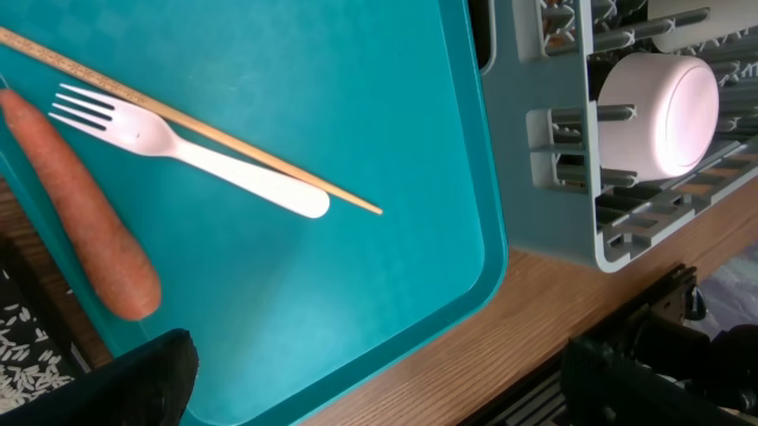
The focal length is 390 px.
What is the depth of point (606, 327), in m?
0.475
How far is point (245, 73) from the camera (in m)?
0.239
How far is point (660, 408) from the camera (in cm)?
6.3
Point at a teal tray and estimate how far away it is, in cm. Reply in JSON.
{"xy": [335, 81], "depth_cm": 26.6}
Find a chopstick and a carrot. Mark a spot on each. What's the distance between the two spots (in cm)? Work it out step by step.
Chopstick: at (19, 43), depth ≈ 18.6 cm
Carrot: at (120, 271), depth ≈ 20.5 cm
Offset in the image plane ≈ 12.0 cm
Depth offset = 20.5 - 18.6 = 1.9 cm
Total distance = √(offset in the image plane² + depth offset²) = √(12.0² + 1.9²) = 12.1 cm
